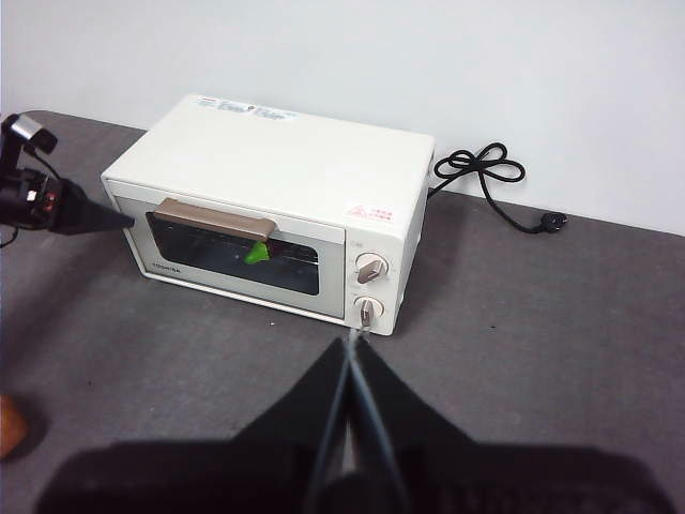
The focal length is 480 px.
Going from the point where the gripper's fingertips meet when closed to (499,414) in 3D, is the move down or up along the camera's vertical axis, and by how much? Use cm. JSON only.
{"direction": "down", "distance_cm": 16.5}

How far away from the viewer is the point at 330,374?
104 millimetres

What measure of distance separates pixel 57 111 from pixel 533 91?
95.4 centimetres

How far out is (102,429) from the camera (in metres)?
0.55

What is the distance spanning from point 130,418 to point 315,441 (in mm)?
564

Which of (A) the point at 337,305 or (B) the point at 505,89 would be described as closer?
(A) the point at 337,305

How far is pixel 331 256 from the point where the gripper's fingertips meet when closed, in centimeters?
41.4

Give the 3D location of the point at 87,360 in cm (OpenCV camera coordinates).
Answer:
(-33.2, 13.2, 61.1)

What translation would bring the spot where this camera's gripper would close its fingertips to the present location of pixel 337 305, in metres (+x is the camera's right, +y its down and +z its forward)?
(-0.017, 0.038, 0.477)

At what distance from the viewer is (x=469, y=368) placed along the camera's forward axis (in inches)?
24.61

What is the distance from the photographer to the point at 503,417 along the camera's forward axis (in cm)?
58.0

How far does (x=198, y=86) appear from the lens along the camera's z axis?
0.90m

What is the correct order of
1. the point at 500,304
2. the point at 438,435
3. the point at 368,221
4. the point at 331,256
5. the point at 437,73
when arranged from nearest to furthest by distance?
the point at 438,435 → the point at 368,221 → the point at 331,256 → the point at 500,304 → the point at 437,73

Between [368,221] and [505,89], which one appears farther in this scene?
[505,89]

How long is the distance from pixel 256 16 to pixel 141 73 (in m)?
0.28

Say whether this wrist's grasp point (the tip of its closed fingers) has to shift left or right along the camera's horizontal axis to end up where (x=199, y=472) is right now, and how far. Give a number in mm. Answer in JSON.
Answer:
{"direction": "left", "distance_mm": 16}

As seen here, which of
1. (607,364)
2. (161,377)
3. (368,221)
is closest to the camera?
(368,221)

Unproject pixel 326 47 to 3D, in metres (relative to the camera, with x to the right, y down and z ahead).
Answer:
(-0.039, -0.335, 0.778)

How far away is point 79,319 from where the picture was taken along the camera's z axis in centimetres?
65.5

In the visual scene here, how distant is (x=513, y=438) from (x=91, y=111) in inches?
39.29

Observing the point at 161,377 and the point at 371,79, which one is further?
the point at 371,79

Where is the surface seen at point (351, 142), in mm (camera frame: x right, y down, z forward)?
(1, -145, 620)

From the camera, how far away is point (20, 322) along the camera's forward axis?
64.7cm

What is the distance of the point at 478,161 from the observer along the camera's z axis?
0.81m

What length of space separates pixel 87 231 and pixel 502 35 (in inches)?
24.04

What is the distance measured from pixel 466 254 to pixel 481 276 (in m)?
0.05

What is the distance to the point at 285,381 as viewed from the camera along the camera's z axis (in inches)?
23.68
